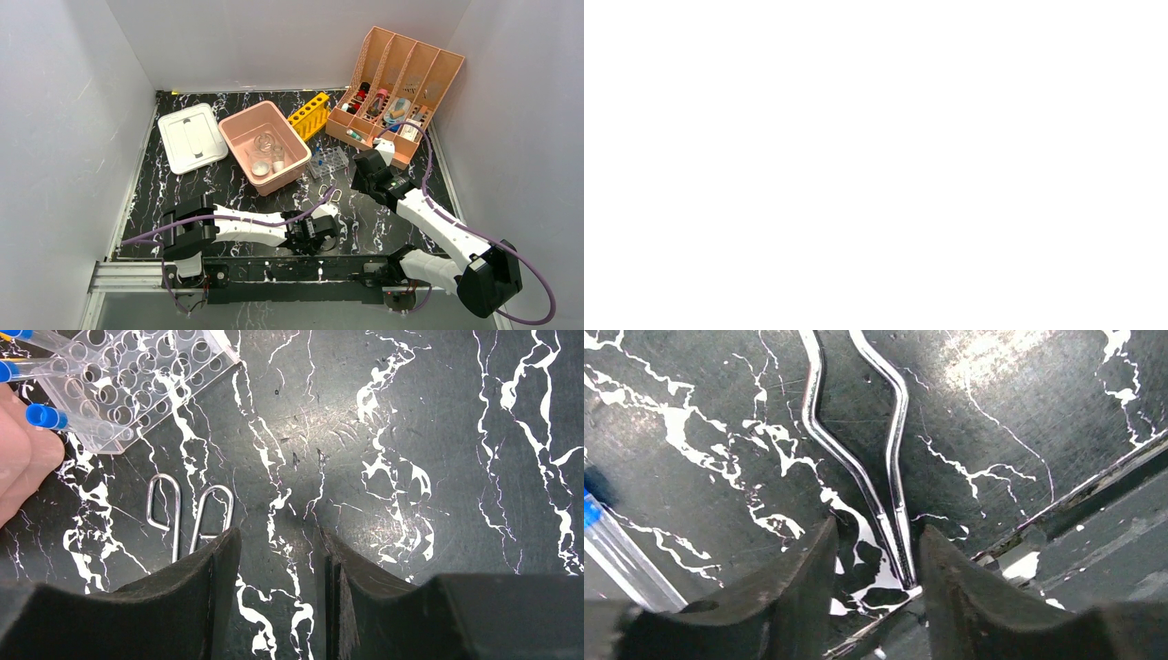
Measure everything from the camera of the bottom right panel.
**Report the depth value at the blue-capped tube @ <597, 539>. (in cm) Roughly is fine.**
around 15 centimetres

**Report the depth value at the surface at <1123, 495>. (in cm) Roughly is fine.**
around 15 centimetres

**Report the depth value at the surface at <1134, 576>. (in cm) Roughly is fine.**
around 17 centimetres

